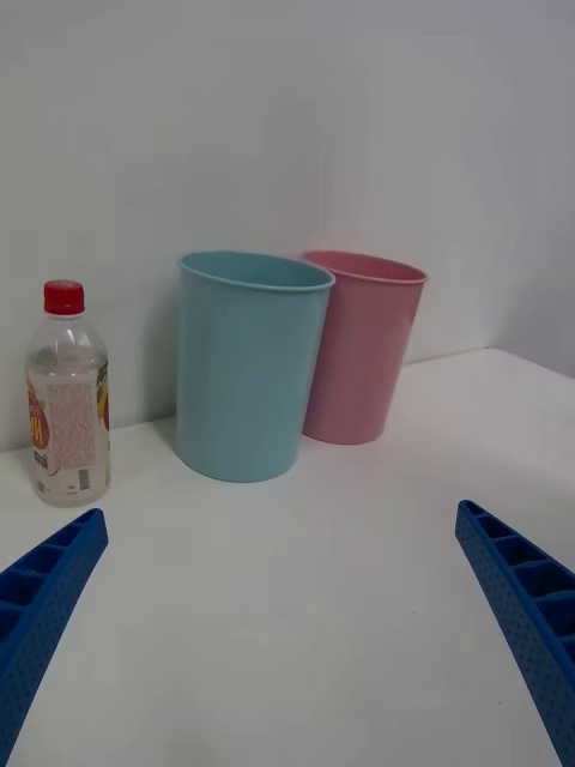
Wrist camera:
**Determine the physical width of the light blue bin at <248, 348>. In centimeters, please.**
Roughly 14.0 cm.

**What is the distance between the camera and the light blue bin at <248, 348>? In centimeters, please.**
Roughly 44.1 cm.

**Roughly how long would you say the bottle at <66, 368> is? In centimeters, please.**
Roughly 20.9 cm.

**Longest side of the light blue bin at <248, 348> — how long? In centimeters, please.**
Roughly 26.1 cm.

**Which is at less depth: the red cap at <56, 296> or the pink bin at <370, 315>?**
The red cap.

